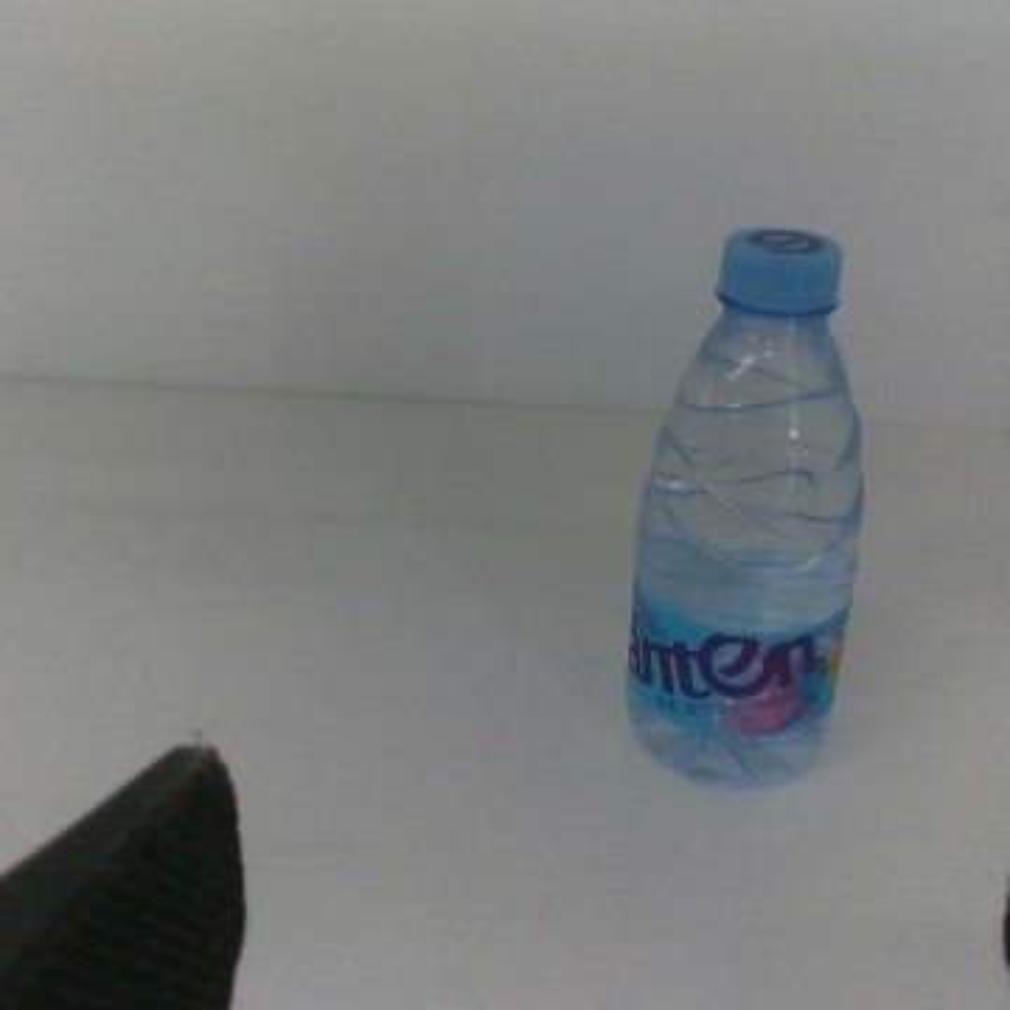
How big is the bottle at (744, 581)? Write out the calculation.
Real span ≈ 16.7 cm
Opposite edges: (725, 785), (777, 232)
Apparent span = √((777 − 725)² + (785 − 232)²) = 555 px
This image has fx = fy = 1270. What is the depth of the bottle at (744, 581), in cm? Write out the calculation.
Depth = focal length × real span ÷ apparent span = 1270 × 16.7 ÷ 555 = 38.2 cm
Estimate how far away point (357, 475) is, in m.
0.578
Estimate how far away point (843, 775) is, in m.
0.410
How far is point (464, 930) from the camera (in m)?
0.346
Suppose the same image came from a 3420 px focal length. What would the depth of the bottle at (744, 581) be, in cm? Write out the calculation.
Depth = focal length × real span ÷ apparent span = 3420 × 16.7 ÷ 555 = 102.9 cm
